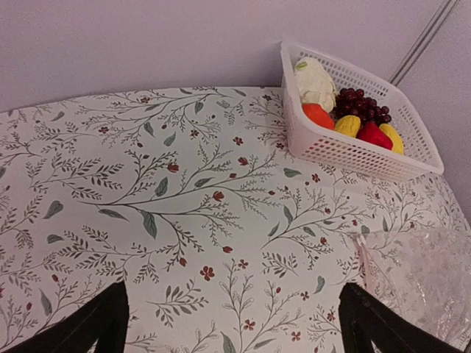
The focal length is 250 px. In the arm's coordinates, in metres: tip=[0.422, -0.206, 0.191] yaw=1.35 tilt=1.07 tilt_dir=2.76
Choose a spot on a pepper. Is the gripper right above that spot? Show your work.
Pepper: at (370, 134)
Going straight down, the gripper lands at: (187, 313)
Offset right in the picture ≈ 0.296 m
Offset up in the picture ≈ 0.284 m
Picture right, in the arm's axes = (cos(yaw), sin(yaw)) = (cos(1.35), sin(1.35)) = (0.219, 0.976)
Picture up, in the arm's axes = (-sin(yaw), cos(yaw)) = (-0.976, 0.219)
Move = offset right * picture right + offset up * picture up = 0.296 * (0.219, 0.976) + 0.284 * (-0.976, 0.219) = (-0.212, 0.351) m
Goal = tip + move = (0.422, -0.206) + (-0.212, 0.351) = (0.210, 0.145) m
Length of the move = sqrt((-0.212)^2 + 0.351^2) = 0.410 m
Lined up (within 0.02 m)? 0.410 >= 0.02, so no
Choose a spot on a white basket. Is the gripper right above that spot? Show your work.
White basket: at (313, 143)
Going straight down, the gripper lands at: (187, 313)
Offset right in the picture ≈ 0.153 m
Offset up in the picture ≈ 0.225 m
Picture right, in the arm's axes = (cos(yaw), sin(yaw)) = (cos(1.35), sin(1.35)) = (0.219, 0.976)
Picture up, in the arm's axes = (-sin(yaw), cos(yaw)) = (-0.976, 0.219)
Move = offset right * picture right + offset up * picture up = 0.153 * (0.219, 0.976) + 0.225 * (-0.976, 0.219) = (-0.186, 0.199) m
Goal = tip + move = (0.422, -0.206) + (-0.186, 0.199) = (0.236, -0.007) m
Length of the move = sqrt((-0.186)^2 + 0.199^2) = 0.272 m
Lined up (within 0.02 m)? 0.272 >= 0.02, so no
